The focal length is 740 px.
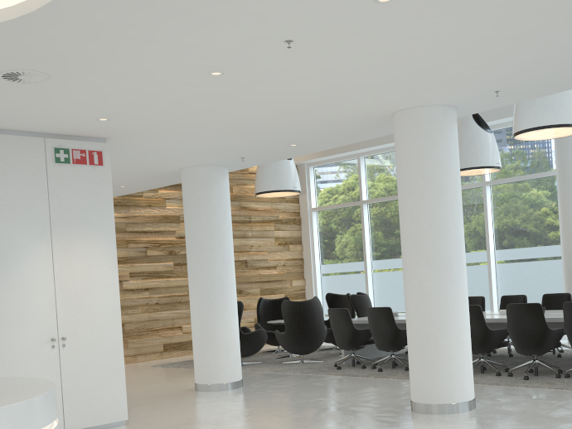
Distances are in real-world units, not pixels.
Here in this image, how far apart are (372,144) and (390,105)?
358 inches

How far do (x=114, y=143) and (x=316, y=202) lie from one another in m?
10.1

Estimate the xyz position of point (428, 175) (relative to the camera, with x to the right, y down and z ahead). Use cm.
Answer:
(142, -38, 737)

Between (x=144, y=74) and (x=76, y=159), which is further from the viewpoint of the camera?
(x=76, y=159)

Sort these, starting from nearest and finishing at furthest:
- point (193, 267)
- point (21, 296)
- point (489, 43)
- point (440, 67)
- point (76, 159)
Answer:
point (489, 43), point (440, 67), point (21, 296), point (76, 159), point (193, 267)

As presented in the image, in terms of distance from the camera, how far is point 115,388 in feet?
25.6

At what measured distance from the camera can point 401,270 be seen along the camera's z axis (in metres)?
16.4

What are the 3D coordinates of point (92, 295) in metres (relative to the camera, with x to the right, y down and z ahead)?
(-2.03, 0.85, 7.78)

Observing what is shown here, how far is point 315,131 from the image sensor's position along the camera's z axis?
8387 millimetres

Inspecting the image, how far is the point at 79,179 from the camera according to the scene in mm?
7861

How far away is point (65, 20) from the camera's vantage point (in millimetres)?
4668

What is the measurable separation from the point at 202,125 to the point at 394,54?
2689mm

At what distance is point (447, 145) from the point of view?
7422mm

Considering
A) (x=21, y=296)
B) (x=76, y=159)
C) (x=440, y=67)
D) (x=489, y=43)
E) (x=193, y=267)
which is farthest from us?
(x=193, y=267)

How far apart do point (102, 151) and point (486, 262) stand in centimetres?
931

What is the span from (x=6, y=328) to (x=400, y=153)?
14.0 ft

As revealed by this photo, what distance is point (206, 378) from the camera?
9.96 metres

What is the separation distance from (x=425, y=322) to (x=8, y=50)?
4.45m

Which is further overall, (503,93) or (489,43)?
(503,93)

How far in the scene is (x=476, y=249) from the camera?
15108mm

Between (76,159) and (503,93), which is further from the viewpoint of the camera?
(76,159)

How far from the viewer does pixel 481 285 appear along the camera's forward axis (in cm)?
1499

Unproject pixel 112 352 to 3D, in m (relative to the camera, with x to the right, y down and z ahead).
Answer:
(-1.85, 1.47, 7.84)
